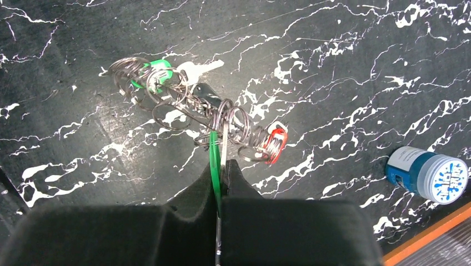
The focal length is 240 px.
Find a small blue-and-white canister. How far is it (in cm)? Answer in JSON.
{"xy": [425, 176], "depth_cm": 31.0}
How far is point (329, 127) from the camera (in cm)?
32.8
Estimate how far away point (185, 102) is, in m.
0.27
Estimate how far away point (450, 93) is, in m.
0.37
